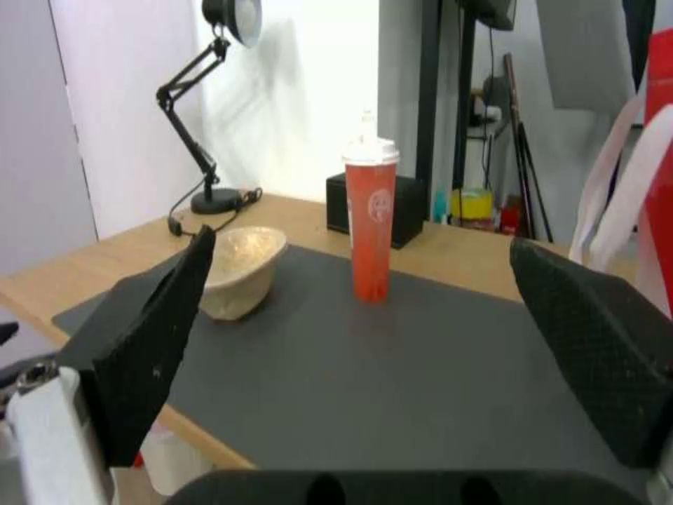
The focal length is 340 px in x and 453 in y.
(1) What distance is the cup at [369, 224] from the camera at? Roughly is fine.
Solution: About 20 in.
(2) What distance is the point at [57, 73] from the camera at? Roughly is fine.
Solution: About 41 in.
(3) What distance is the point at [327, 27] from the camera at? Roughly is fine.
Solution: About 35 in.
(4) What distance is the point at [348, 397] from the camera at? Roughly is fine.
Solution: About 15 in.
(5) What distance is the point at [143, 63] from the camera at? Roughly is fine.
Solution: About 45 in.
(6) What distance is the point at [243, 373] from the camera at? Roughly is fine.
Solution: About 16 in.
